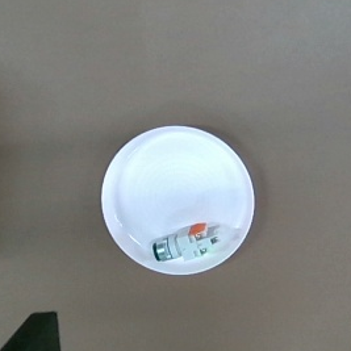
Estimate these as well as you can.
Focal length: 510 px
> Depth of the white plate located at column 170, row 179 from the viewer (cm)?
Approx. 63.1 centimetres.
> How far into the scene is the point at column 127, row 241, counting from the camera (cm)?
Approx. 64.8 centimetres.
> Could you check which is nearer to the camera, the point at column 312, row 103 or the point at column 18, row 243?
The point at column 312, row 103.
